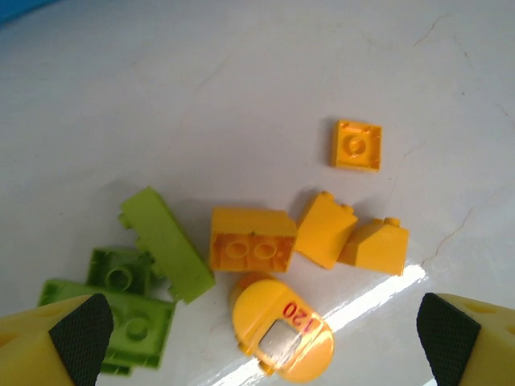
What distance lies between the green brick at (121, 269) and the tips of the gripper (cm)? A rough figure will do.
11 centimeters
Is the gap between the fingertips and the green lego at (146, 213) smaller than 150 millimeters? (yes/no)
yes
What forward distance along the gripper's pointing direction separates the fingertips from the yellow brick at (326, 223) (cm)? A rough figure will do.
10 centimeters
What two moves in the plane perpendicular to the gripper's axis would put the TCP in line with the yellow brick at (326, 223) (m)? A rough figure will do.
right by 0.04 meters, then down by 0.03 meters
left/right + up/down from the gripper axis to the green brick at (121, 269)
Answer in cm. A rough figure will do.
left by 8 centimeters, then down by 4 centimeters
